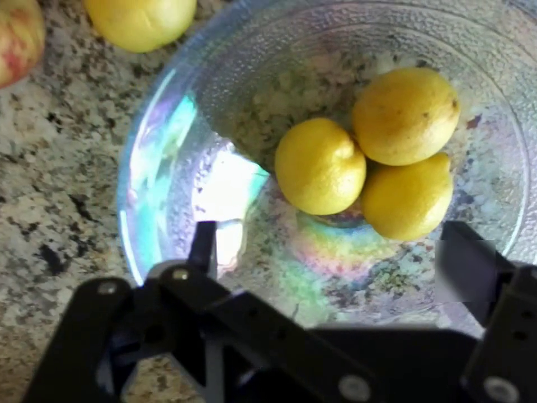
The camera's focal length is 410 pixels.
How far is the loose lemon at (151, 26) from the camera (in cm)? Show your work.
Real span ~ 5.7 cm
Edges: (93, 26), (189, 26)
Span in the image = 189 - 93 = 96 px
Depth = focal length * real span / span in the image = 410 * 5.7 / 96 = 24.3 cm
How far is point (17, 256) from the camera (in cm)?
37.6
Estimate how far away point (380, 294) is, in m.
0.367
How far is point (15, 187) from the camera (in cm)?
34.6
